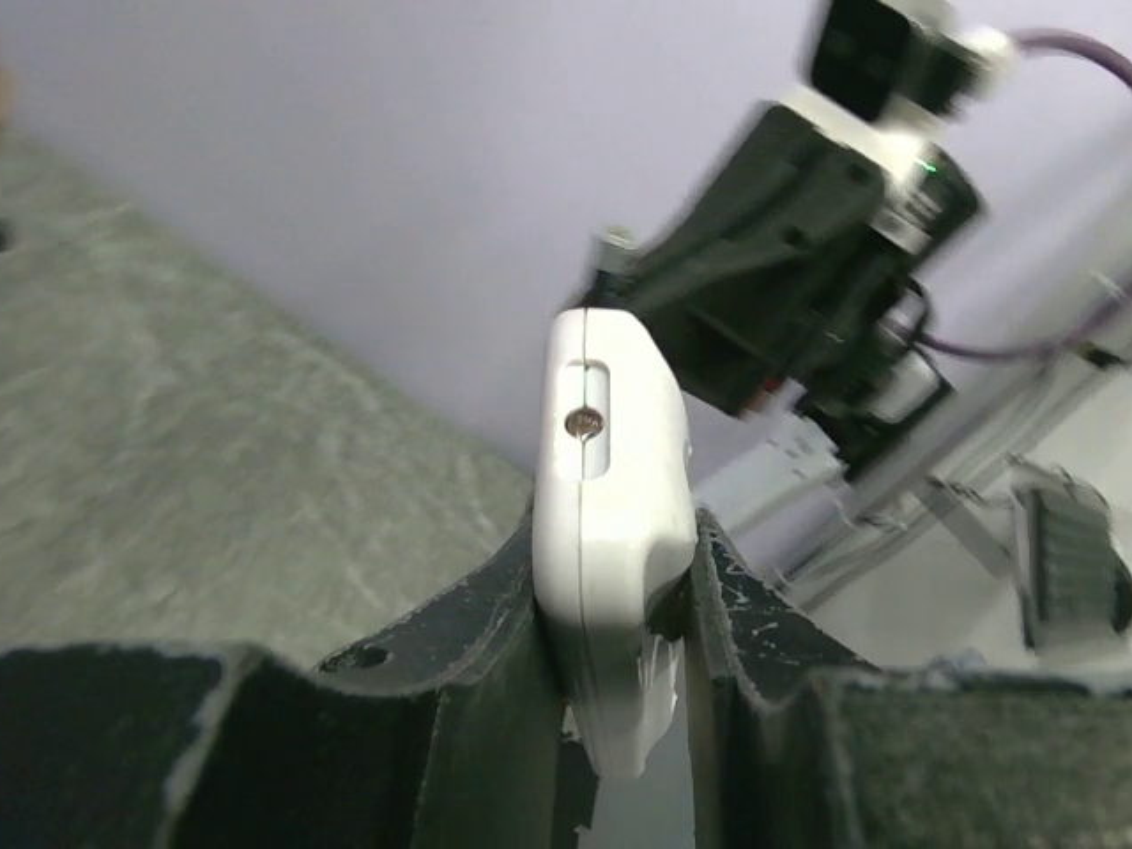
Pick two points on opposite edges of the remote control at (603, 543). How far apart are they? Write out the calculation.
Physical size: about 2.1 cm
Endpoints: (533, 543), (694, 543)
Size in the image = 694 - 533 = 161 px
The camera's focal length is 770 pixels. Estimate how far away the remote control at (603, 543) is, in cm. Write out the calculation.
Depth = focal length * physical size / size in the image = 770 * 2.1 / 161 = 10.0 cm
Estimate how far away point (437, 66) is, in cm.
69.8
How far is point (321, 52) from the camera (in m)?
0.70
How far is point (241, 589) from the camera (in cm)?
52.3
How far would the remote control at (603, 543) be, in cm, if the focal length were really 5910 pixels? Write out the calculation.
Depth = focal length * physical size / size in the image = 5910 * 2.1 / 161 = 77.1 cm
